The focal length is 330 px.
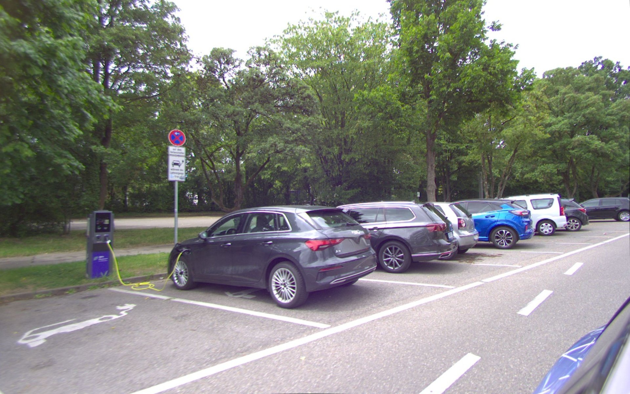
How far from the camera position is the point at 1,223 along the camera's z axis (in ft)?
41.3

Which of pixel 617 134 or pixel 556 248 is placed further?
pixel 617 134

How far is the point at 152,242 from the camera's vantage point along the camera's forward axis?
1270 centimetres

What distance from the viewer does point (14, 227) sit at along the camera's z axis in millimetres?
13539

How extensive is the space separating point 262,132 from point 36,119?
8720 mm

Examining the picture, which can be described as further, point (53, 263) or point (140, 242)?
point (140, 242)

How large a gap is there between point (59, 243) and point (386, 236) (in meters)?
11.9

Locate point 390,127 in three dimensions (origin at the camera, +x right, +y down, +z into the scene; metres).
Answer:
(3.94, -3.14, 16.07)

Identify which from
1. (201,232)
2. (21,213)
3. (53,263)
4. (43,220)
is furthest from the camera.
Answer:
(43,220)

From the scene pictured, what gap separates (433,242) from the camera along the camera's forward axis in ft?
21.1

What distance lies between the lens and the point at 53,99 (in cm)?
697

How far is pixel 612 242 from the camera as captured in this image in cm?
996

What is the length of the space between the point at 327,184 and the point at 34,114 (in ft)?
47.8

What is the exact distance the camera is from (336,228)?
4648 mm

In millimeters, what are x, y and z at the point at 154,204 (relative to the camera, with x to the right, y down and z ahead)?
(-16129, 1074, 33681)

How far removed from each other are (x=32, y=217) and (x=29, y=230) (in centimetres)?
55

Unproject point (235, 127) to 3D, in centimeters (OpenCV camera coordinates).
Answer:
(-381, -322, 1649)

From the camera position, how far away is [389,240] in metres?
6.84

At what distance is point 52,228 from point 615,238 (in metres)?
21.4

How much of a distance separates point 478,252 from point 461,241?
1351 millimetres

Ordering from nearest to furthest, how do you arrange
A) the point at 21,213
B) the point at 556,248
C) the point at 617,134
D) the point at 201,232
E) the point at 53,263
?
the point at 201,232 < the point at 53,263 < the point at 556,248 < the point at 21,213 < the point at 617,134

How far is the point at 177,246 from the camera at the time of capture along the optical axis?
595 centimetres

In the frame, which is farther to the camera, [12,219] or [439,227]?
[12,219]
